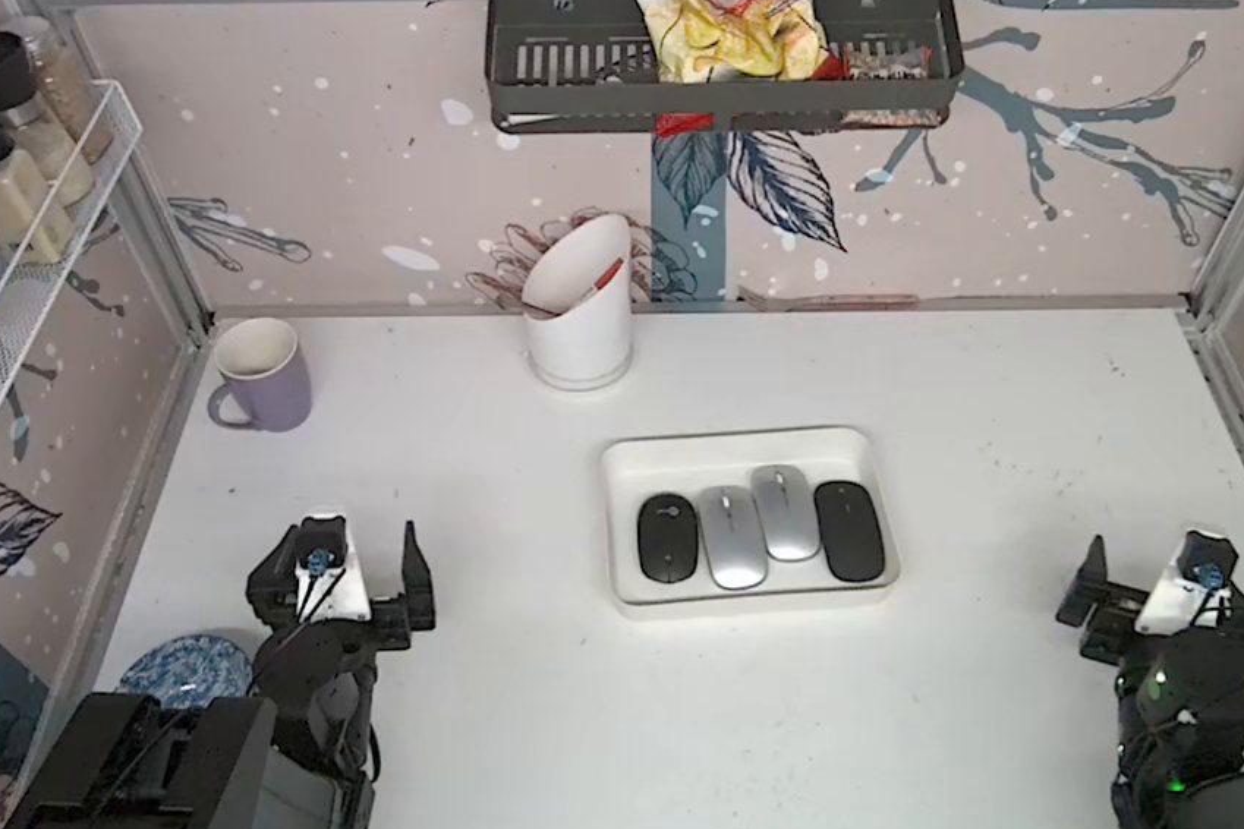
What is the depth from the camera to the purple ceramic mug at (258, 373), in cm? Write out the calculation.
Actual span ≈ 11.5 cm
Opposite edges: (258, 317), (258, 429)
Apparent span = 429 − 317 = 112 px
Focal length ≈ 1070 px
Depth = focal length × actual span / apparent span = 1070 × 11.5 / 112 = 109.9 cm
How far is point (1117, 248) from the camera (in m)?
1.23
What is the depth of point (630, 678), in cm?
95.4
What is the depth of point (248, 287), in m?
1.24
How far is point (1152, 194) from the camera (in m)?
1.19
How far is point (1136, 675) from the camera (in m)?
0.78
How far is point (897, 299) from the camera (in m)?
1.26
